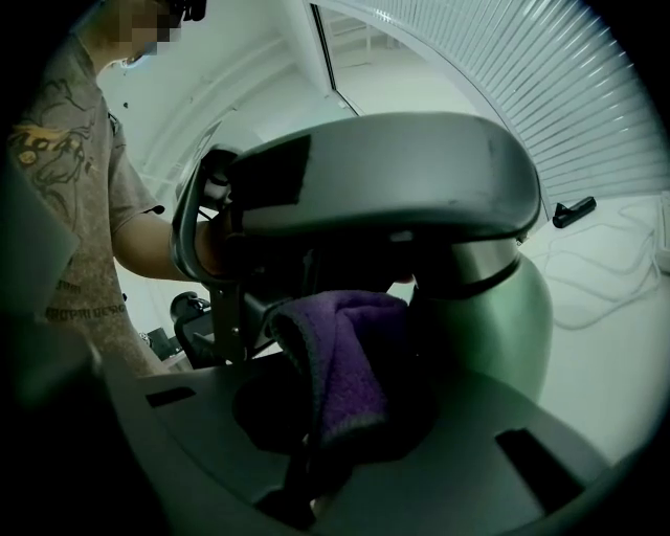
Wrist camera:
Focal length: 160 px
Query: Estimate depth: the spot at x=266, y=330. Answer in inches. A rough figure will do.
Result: 4 in.
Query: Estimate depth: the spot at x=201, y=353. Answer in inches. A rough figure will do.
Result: 29 in.
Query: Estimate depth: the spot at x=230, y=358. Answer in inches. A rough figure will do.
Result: 4 in.
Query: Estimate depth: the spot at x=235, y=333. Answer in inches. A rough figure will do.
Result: 4 in.
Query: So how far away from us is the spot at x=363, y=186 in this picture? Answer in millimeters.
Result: 37 mm.
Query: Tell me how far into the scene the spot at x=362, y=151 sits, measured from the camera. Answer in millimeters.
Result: 35 mm.
